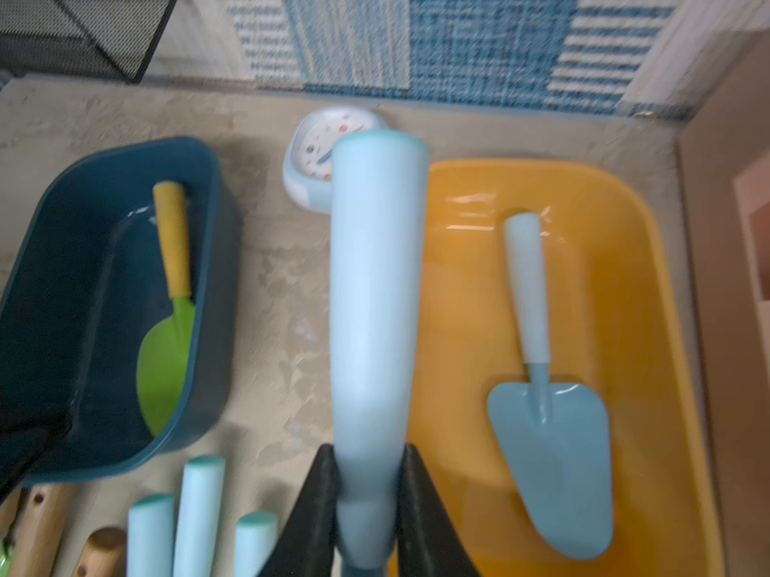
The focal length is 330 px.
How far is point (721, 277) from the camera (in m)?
0.21
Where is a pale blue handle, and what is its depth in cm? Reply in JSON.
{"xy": [381, 159], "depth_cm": 6.8}
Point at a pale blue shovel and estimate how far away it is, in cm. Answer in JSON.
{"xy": [548, 419], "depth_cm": 20.8}
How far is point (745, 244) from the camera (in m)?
0.20
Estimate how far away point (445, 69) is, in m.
0.34
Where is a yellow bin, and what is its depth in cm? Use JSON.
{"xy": [616, 335], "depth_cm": 21.4}
